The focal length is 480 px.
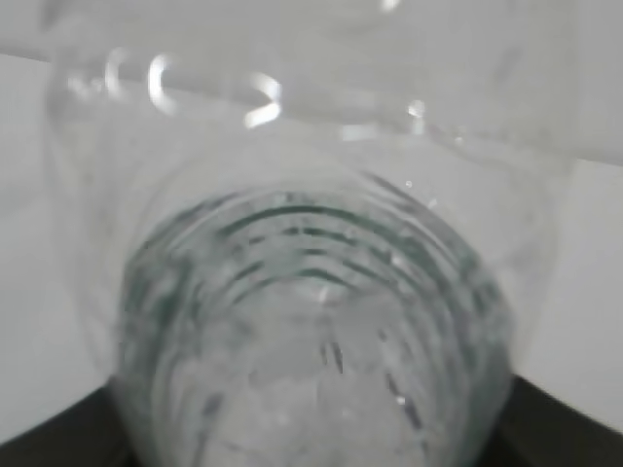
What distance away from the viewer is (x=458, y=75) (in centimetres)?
37.7

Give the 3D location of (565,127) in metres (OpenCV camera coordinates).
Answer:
(0.203, -0.071, 0.389)

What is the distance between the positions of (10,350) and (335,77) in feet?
0.92

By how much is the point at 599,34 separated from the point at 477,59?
82mm

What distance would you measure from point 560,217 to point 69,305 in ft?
1.05

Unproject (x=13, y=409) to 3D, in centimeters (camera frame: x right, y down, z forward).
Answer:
(-13.9, 9.0, 22.3)

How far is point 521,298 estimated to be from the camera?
0.27 meters

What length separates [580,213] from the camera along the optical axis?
1.102 feet

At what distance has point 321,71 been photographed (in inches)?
14.82

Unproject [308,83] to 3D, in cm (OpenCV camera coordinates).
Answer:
(-0.4, -10.5, 37.9)

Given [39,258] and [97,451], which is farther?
[39,258]

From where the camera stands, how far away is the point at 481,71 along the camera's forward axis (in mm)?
377

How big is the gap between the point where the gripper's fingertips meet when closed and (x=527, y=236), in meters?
0.24

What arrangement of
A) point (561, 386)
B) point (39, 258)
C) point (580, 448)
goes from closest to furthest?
point (580, 448), point (561, 386), point (39, 258)

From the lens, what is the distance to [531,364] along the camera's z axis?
236 millimetres

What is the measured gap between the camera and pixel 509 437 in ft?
0.21

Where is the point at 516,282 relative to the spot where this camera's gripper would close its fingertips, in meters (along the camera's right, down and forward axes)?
(0.121, 0.014, 0.162)

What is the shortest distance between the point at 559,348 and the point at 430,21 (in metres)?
0.24

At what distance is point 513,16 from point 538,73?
1.91 inches

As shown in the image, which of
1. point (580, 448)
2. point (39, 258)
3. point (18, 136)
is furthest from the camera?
point (18, 136)

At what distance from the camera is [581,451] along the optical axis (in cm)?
6.0

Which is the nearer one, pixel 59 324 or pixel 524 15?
pixel 59 324

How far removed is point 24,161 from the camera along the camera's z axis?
41.4 centimetres

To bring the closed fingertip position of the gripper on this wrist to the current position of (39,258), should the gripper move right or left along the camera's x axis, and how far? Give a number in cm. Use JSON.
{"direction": "left", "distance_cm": 17.6}

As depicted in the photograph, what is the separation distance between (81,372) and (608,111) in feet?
1.30

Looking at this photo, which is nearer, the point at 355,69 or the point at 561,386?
the point at 561,386

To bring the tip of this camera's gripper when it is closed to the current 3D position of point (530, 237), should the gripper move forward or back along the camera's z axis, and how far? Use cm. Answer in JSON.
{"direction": "forward", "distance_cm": 19.5}
